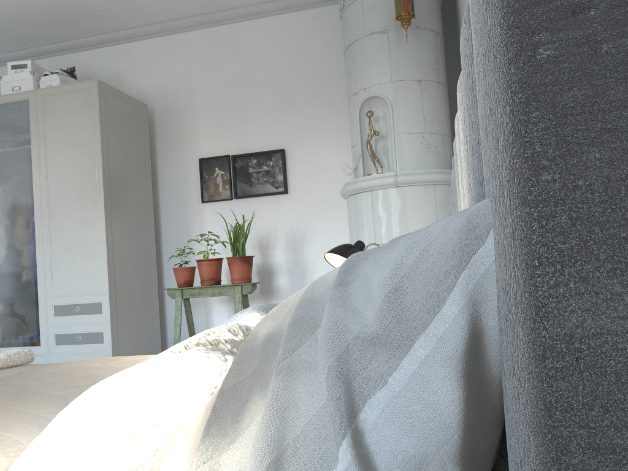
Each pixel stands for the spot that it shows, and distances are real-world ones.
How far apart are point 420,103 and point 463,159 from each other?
8.49 ft

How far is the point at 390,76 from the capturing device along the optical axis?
313 centimetres

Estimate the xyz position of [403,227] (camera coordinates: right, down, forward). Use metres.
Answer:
(0.50, -0.10, 3.03)

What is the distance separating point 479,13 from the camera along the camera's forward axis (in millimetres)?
328

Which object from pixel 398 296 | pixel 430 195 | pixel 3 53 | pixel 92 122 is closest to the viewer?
pixel 398 296

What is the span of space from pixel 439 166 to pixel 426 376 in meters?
2.89

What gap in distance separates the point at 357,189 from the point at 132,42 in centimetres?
246

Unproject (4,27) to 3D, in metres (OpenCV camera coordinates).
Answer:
(-2.33, -1.65, 4.10)

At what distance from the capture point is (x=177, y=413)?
25.6 inches

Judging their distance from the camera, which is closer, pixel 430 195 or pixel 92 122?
pixel 430 195

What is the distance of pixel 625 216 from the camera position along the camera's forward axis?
0.26 metres

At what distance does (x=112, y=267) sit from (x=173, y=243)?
0.72 meters

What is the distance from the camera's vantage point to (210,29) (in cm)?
419

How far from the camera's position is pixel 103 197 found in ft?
11.6

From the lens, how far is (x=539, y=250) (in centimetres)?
27

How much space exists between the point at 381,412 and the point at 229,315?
379 centimetres

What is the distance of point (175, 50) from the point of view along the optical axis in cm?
426

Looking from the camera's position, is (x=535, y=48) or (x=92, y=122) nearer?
(x=535, y=48)

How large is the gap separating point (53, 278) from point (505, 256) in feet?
12.4

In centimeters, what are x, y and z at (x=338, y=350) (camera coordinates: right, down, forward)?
(2, 8, 40)

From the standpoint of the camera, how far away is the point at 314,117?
398cm

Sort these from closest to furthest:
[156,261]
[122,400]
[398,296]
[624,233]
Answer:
[624,233]
[398,296]
[122,400]
[156,261]

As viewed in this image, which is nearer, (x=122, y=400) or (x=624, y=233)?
(x=624, y=233)
